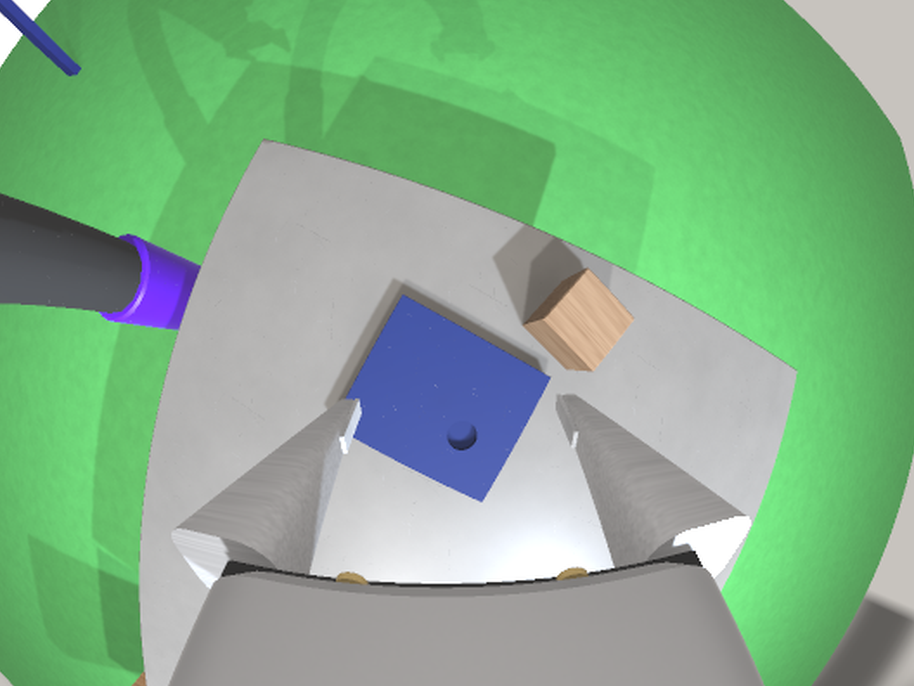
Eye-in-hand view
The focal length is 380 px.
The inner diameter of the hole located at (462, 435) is 1.0in.
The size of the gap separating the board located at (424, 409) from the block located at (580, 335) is 0.7in.
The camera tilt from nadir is 7 degrees.
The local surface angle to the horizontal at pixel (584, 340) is 0 degrees.
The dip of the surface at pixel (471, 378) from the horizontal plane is 0 degrees.
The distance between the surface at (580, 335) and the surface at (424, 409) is 5.3in.
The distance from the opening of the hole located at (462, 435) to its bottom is 0.3in.
